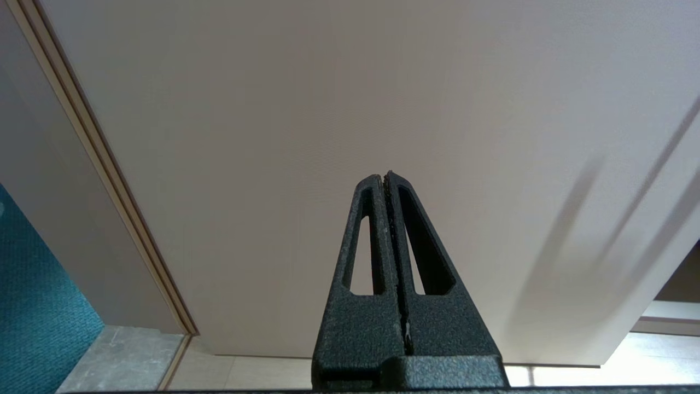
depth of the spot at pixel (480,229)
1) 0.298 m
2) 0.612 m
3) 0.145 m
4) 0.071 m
2
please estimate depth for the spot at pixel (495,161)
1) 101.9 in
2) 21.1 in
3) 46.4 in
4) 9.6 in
2
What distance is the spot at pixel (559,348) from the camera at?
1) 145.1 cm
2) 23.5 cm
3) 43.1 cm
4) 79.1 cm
4
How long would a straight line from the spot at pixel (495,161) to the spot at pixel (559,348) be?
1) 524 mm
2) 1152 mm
1
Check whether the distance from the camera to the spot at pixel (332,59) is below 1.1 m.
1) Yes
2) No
1
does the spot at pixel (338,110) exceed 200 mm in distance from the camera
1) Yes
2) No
1
